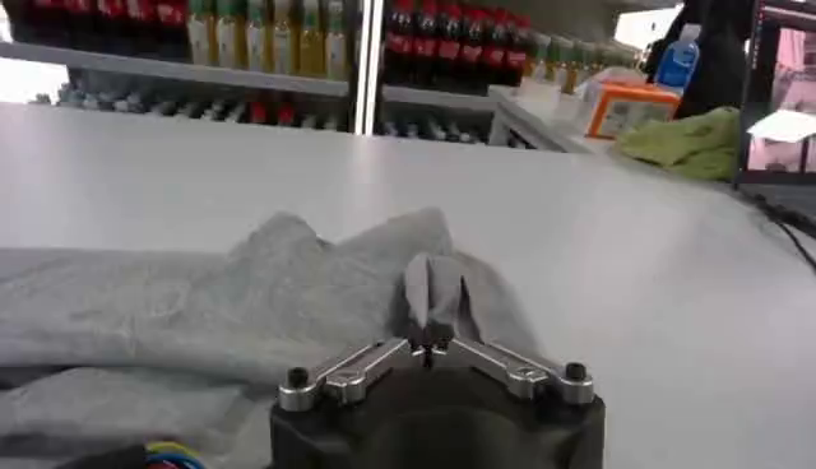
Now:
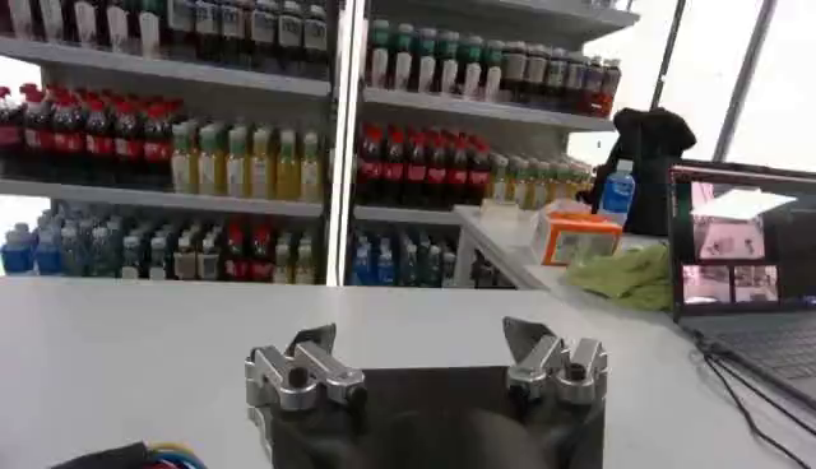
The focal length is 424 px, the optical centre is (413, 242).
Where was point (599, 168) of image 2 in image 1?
[656, 44]
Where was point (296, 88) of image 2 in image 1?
out of view
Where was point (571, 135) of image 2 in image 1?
[622, 16]
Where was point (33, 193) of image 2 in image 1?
[49, 60]
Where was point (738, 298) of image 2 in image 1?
[808, 169]
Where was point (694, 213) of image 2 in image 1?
[777, 66]
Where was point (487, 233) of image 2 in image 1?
[527, 109]
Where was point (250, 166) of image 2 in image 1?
[271, 36]
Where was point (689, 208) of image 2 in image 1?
[772, 60]
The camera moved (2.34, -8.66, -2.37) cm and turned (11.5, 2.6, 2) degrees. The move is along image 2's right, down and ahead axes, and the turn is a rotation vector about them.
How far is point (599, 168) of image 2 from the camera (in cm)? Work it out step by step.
Same point in image 1: (656, 44)
Lens distortion: small
With the camera's turn undone = (656, 44) rotated by (-11.5, -2.6, -2) degrees = (611, 136)
Parallax in y = 136 - 168 = -32 px
Pixels from centre = 136 - 242 = -106 px
Depth = (focal length × move down - pixels from centre × move ahead) / parallax = (424 × (-8.66) - (-106) × (-2.37)) / (-32) = (-3671.84 - 251.22) / (-32) = -3923.06 / (-32) = 122.6 cm
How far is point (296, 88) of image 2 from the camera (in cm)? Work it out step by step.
Same point in image 1: out of view, so can't triangulate
Depth ≈ 120.4 cm
